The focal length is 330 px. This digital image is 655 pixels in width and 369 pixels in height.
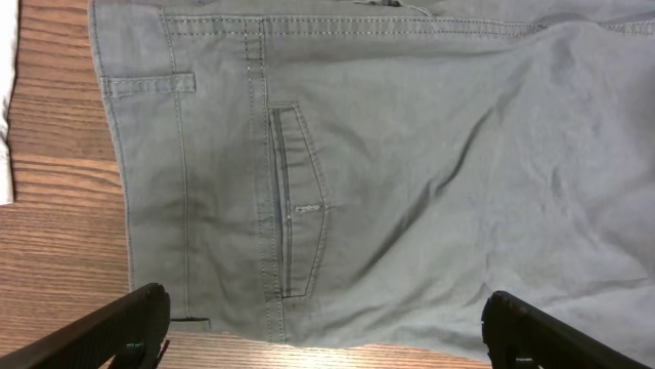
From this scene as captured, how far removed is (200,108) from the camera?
0.23 meters

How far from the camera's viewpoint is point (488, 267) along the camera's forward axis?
0.893 feet

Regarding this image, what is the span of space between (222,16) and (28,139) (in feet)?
0.51

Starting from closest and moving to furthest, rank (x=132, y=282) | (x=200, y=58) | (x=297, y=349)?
(x=200, y=58), (x=132, y=282), (x=297, y=349)

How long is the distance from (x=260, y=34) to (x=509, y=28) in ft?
0.59

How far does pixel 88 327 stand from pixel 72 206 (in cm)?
21.2

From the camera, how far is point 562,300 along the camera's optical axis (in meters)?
0.28

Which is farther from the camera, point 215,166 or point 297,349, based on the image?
point 297,349

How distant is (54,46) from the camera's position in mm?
216

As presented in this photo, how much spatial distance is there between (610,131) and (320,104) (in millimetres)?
233

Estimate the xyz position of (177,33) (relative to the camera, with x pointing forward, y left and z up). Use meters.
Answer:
(0.211, 0.097, 0.097)

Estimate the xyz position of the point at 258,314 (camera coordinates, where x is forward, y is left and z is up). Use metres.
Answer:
(0.242, 0.052, -0.094)

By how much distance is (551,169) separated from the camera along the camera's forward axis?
265 millimetres

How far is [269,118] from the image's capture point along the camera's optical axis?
23.7 centimetres

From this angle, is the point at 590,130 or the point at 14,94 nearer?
the point at 14,94

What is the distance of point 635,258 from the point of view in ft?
0.93

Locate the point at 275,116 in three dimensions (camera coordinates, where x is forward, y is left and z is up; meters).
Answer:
(0.238, 0.038, 0.049)

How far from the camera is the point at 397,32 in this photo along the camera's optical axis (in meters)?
0.24

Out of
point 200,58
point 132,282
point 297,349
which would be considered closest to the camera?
point 200,58

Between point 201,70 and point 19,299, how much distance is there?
21.0 centimetres

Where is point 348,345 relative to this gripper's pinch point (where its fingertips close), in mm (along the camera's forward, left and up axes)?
(166, -16, -93)

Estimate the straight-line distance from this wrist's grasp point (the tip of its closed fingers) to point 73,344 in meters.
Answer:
0.06

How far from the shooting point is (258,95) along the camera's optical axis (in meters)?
0.23

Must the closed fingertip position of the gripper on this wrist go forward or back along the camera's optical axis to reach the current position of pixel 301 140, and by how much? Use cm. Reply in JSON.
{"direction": "forward", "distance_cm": 14.7}

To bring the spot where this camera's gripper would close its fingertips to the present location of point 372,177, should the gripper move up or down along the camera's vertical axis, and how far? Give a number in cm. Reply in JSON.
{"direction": "up", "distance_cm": 4.0}

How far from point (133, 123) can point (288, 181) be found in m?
0.11

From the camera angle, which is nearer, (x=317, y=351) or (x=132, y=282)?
(x=132, y=282)
